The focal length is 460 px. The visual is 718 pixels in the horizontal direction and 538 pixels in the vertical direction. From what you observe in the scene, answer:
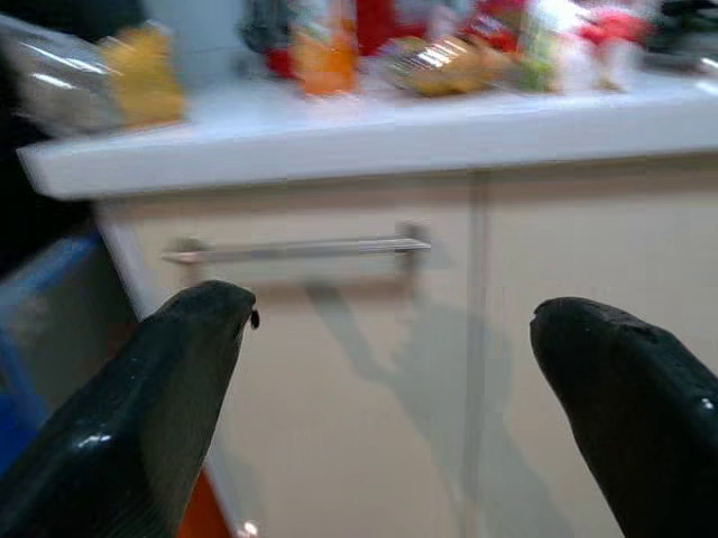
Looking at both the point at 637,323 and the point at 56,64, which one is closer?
the point at 637,323

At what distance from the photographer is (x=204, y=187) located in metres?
0.351

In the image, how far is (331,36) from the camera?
401 mm

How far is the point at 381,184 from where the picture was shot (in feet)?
1.107

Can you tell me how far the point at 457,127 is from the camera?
0.306m

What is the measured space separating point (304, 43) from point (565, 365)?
1.282 feet

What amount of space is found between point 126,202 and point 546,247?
338mm

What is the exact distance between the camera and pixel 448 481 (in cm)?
51.3

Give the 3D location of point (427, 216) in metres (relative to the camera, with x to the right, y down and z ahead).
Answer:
(0.054, -0.036, 0.348)

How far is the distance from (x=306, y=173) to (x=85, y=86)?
7.12 inches

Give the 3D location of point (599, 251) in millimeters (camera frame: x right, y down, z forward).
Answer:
(188, -10, 351)

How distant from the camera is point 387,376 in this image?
17.38 inches

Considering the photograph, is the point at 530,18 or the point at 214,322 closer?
the point at 214,322

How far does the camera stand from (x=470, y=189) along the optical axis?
334 millimetres

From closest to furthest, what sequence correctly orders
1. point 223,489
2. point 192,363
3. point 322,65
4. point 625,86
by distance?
point 192,363 → point 625,86 → point 322,65 → point 223,489

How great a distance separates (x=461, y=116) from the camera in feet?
0.996

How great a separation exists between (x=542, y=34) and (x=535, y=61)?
0.018 meters

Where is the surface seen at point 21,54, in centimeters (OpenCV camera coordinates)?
(-23.6, -14.8, 32.0)

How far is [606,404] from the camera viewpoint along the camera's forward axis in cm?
7.8

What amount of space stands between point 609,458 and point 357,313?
13.01 inches

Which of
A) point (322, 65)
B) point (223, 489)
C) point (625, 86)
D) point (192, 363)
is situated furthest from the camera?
point (223, 489)

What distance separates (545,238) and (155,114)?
32.5 centimetres

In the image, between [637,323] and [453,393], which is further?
[453,393]
